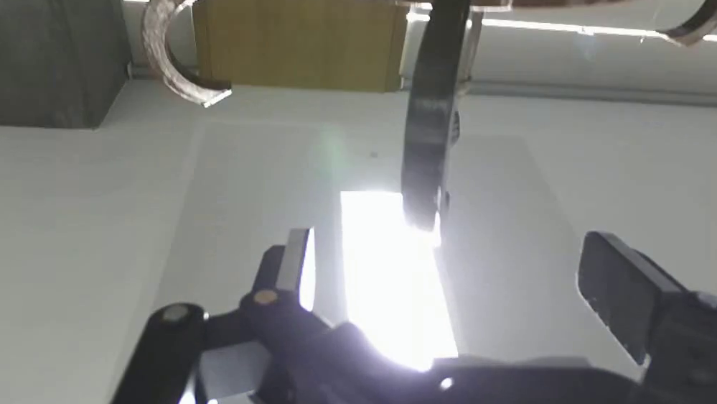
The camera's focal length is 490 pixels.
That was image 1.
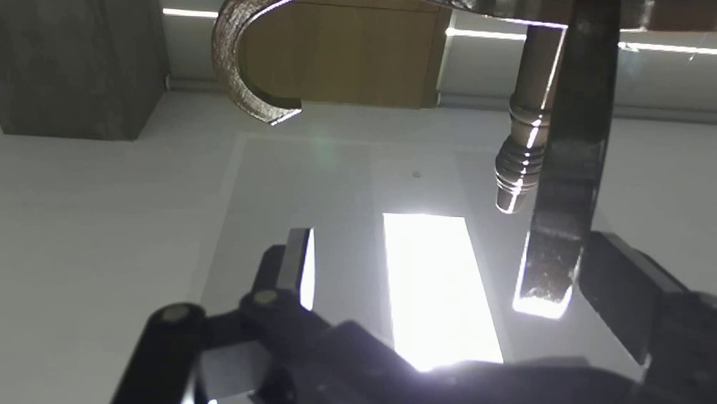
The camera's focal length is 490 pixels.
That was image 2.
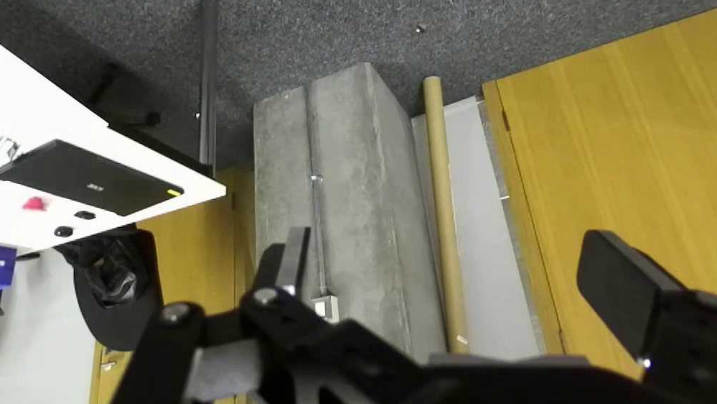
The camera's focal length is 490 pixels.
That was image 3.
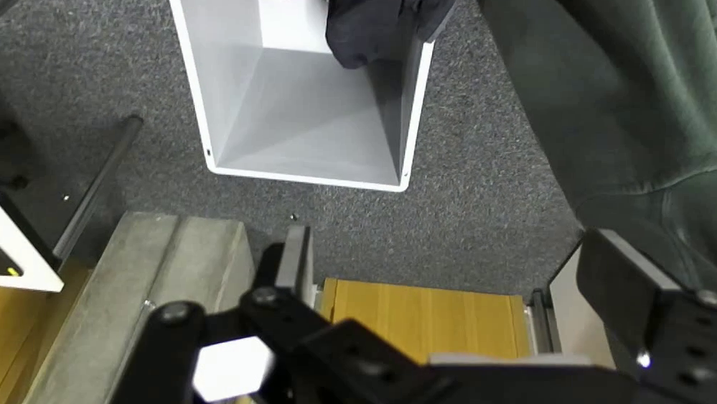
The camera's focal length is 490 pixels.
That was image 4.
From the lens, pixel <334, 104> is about 1.1 metres away.
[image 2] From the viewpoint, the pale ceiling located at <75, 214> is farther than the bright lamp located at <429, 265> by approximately 0.7 metres.
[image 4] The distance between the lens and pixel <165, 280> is 2.1 metres.
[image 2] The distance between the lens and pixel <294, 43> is 2.4 metres.
